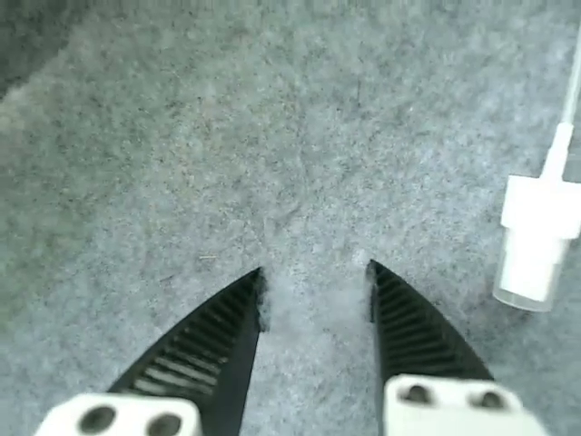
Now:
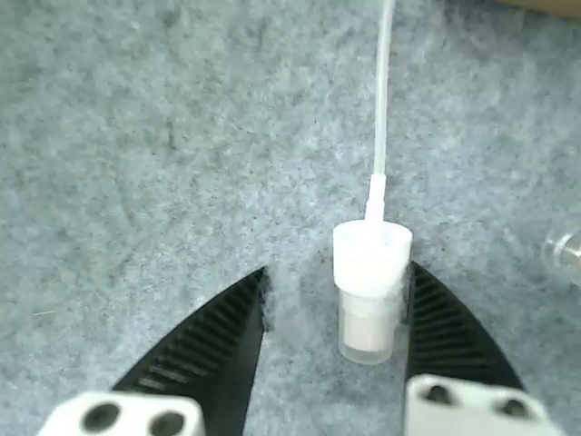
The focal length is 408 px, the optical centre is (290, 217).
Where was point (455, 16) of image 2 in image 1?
out of view
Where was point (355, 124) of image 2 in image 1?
[539, 88]
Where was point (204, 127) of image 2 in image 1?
[390, 86]
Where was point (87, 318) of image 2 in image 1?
[245, 264]
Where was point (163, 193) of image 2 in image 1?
[340, 147]
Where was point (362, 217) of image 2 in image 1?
[536, 176]
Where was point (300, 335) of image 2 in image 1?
[455, 295]
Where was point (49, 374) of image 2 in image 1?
hidden
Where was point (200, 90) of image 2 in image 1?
[392, 52]
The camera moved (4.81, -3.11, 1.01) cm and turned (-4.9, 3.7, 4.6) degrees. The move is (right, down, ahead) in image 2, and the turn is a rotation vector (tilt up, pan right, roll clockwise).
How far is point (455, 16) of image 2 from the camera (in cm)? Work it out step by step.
In image 1: out of view, so can't triangulate
Depth by eye ≈ 11.2 cm
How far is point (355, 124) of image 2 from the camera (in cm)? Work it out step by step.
In image 1: (539, 88)
Lens distortion: small
Without the rotation = (539, 88) rotated by (4.9, -3.7, -4.6) degrees = (499, 35)
Parallax in x = 499 - 355 = 144 px
Pixels from centre = 499 - 290 = 209 px
Depth = (focal length × move right - pixels from centre × move ahead) / parallax = (408 × 4.81 - 209 × 1.01) / 144 = (1962.48 - 211.09) / 144 = 1751.39 / 144 = 12.2 cm
